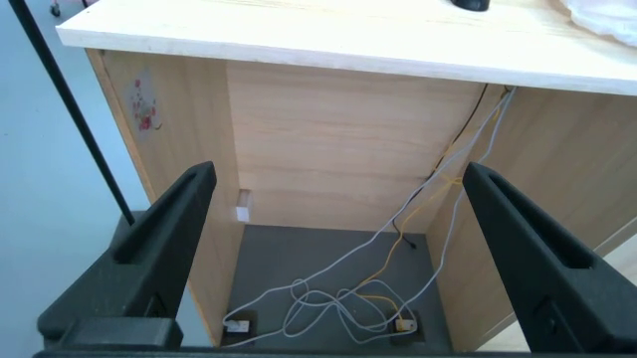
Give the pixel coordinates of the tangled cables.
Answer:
(338, 298)

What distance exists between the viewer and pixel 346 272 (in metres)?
1.200

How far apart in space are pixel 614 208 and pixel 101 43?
77.9 centimetres

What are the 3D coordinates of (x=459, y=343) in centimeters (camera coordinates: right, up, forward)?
(43.7, -48.3, 104.7)

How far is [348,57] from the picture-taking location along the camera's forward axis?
323mm

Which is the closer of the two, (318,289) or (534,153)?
(534,153)

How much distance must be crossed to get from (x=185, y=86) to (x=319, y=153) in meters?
0.521

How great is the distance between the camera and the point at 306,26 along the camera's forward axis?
35.6cm

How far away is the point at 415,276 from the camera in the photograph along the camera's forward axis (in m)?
1.211

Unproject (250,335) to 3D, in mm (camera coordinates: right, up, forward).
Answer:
(-209, -461, 1050)

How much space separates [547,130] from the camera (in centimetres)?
73.7

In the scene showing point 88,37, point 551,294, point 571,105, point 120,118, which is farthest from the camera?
point 571,105

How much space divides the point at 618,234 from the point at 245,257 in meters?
1.009

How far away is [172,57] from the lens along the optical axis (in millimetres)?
521

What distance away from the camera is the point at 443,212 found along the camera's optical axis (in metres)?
1.181

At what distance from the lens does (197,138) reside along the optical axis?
0.670m

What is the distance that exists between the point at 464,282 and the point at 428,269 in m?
0.207
